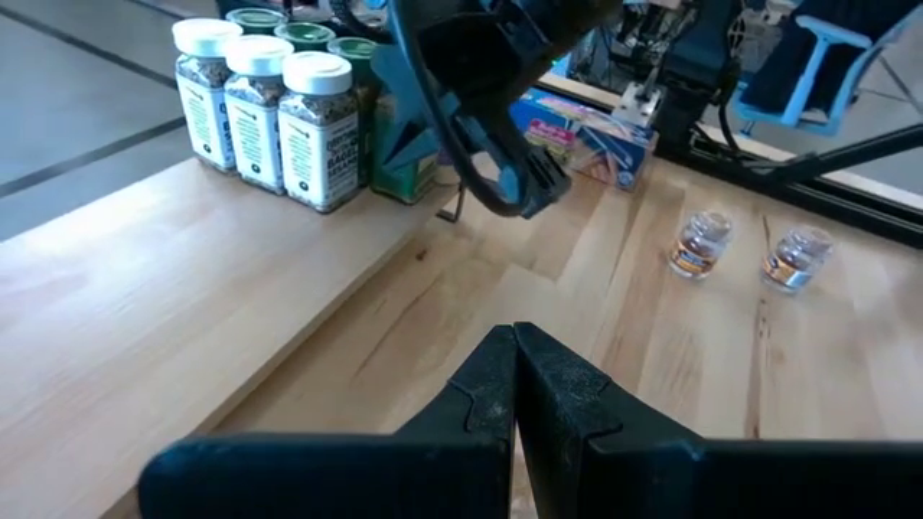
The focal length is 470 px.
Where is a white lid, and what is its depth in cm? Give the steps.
Position in the image: (315, 71)
Edge pixels: (283, 73), (351, 73)
Apparent span = 351 - 283 = 68 px
Physical span ≈ 4.2 cm
Distance = focal length · physical span / apparent span = 470 · 4.2 / 68 = 29.0 cm
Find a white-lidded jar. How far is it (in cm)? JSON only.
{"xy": [257, 52], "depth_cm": 30.3}
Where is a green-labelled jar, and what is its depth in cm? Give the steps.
Position in the image: (306, 35)
Edge pixels: (277, 36), (335, 36)
Apparent span = 335 - 277 = 58 px
Physical span ≈ 4.0 cm
Distance = focal length · physical span / apparent span = 470 · 4.0 / 58 = 32.4 cm
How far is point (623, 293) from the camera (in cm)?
41.4
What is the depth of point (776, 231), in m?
0.53
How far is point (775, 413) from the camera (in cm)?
34.1
